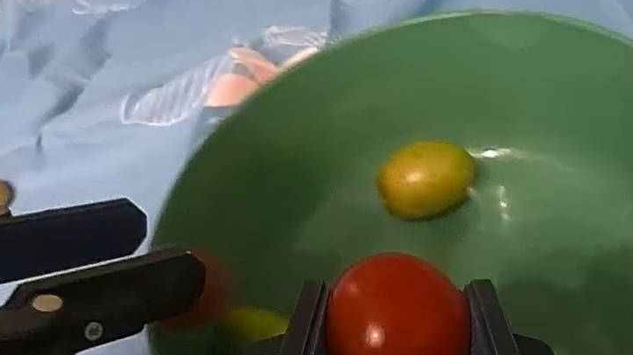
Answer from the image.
need width of the yellow fruit @ (426, 177)
A rough figure will do.
Answer: 5 centimeters
The green bowl and the red tomato @ (397, 320): which of them is farther from the lens?
Answer: the green bowl
The yellow fruit @ (426, 177) to the green bowl @ (611, 213), how far? A rough figure will do.
Answer: 8 centimeters
